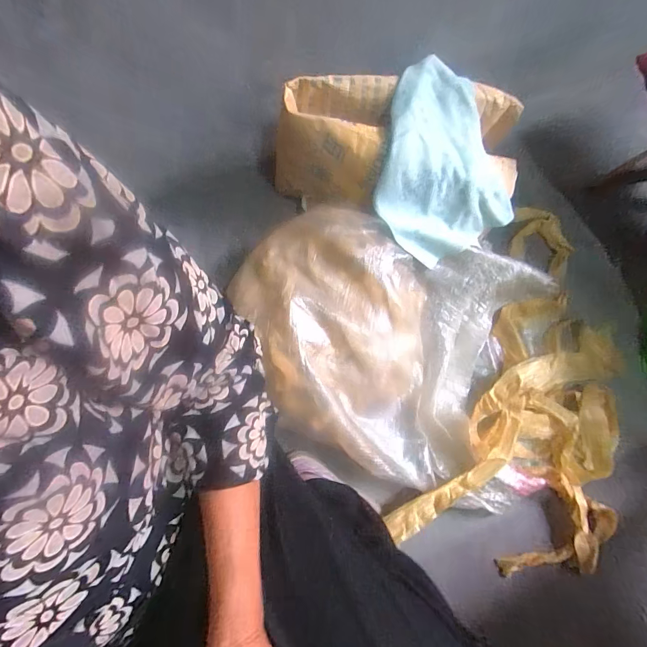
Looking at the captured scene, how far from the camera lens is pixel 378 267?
24.91 inches

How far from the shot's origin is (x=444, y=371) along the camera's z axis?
68.2cm

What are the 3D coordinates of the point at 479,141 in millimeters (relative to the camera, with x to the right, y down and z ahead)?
(273, -320, 639)

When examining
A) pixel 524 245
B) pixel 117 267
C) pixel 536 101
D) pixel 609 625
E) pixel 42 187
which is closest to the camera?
pixel 42 187

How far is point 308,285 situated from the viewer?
63.9 cm

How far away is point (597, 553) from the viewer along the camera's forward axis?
618 millimetres

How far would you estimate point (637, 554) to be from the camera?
0.65 meters

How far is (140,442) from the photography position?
22.0 centimetres

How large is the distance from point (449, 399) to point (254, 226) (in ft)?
1.90

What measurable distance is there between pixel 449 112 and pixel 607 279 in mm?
594

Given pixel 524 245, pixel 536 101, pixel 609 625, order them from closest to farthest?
pixel 609 625 → pixel 524 245 → pixel 536 101

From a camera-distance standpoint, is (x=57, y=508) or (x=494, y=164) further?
(x=494, y=164)

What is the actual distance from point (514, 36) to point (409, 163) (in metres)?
0.41

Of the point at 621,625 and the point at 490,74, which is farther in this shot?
the point at 490,74

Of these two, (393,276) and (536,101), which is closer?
(393,276)

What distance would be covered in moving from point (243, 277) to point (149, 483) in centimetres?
48.8

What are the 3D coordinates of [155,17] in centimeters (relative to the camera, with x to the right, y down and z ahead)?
(-24.0, -43.8, 52.0)

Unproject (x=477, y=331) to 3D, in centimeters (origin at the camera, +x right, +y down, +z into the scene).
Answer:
(29.5, 1.4, 69.6)

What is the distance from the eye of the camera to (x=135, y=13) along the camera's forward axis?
0.51m

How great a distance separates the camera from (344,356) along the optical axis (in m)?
0.64

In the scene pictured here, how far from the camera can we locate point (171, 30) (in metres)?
0.54

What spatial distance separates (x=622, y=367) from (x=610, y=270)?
0.30m
